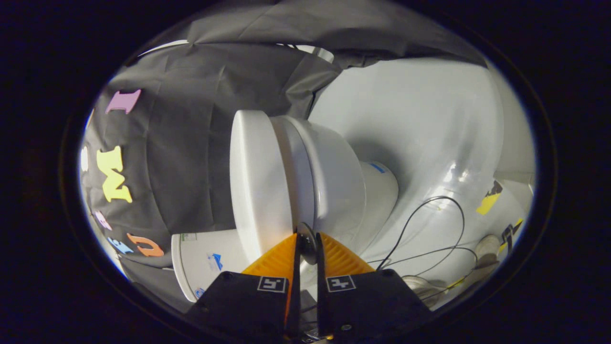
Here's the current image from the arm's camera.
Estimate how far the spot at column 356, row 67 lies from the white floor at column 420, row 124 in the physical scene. about 19.0 inches
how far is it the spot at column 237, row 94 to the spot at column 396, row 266 about 45.5 inches
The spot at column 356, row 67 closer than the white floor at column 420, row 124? no
